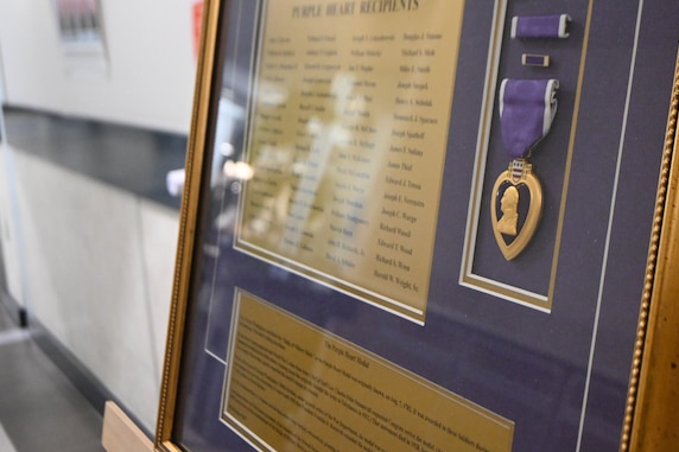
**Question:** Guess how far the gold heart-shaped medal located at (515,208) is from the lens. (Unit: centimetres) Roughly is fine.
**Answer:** 39 cm

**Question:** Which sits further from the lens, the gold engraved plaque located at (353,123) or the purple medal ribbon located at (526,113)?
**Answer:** the gold engraved plaque

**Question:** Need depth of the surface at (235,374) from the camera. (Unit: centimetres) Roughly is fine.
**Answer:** 55 cm

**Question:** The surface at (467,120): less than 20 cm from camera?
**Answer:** no

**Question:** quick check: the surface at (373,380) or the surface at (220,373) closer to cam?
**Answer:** the surface at (373,380)

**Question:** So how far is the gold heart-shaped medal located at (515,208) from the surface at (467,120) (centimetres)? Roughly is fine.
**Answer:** 5 cm

